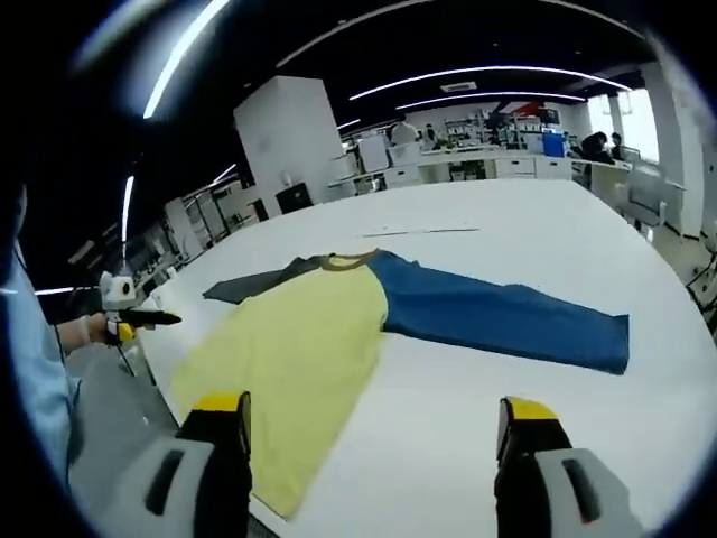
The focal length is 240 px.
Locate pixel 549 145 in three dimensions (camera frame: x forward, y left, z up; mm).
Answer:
(1531, -1768, 1426)

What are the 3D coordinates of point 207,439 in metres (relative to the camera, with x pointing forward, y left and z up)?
(0.056, 0.059, -0.054)

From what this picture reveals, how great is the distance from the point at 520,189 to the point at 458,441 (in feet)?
2.721

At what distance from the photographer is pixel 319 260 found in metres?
0.521

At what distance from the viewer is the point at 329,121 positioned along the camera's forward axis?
2.814m

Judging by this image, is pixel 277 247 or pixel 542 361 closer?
pixel 542 361

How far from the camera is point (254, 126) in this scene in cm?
239.2

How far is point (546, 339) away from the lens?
7.64 inches

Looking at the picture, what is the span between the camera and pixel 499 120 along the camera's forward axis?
12.950 ft

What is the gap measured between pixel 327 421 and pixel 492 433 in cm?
14.6

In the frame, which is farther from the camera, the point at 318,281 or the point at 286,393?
the point at 318,281

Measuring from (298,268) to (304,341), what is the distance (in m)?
0.259

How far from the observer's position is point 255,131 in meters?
2.438

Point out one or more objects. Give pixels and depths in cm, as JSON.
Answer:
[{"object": "blue sleeve", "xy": [504, 319], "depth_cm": 23.8}, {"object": "thin strip", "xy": [448, 231], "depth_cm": 49.2}]

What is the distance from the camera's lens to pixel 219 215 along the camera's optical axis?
4.964 meters

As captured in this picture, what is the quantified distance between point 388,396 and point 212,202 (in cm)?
656.0

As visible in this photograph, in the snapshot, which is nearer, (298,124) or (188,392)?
(188,392)

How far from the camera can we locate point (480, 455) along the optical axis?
13.1cm
